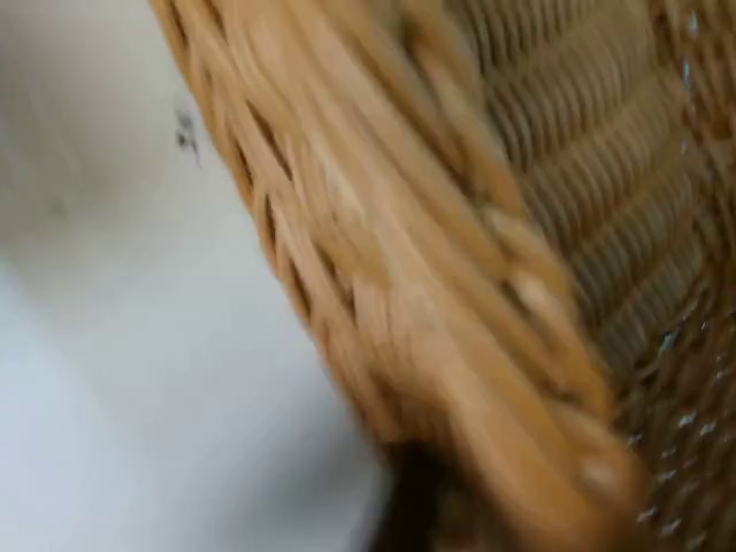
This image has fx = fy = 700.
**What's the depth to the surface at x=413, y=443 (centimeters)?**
10.5 cm.

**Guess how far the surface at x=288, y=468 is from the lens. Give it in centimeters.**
12.4 cm.

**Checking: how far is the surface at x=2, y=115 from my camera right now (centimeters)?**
10.0 cm.

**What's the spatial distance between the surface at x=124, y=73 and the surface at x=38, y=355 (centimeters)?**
4.5 cm.

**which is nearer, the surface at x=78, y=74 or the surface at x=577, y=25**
The surface at x=78, y=74.

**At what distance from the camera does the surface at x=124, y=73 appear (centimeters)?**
11.0 cm.

